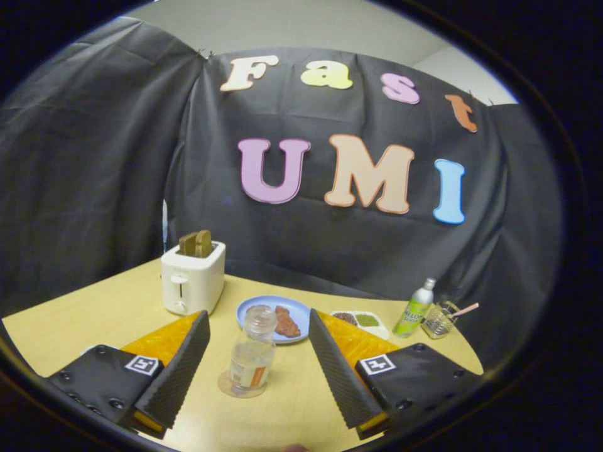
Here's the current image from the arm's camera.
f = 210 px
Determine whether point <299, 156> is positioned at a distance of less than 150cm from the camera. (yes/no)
yes
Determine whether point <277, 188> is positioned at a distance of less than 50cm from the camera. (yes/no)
no
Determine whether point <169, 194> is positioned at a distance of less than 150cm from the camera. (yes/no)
yes
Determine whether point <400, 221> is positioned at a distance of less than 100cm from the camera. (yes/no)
yes
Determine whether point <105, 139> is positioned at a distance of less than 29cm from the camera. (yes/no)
no
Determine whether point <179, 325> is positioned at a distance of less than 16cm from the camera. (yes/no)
yes
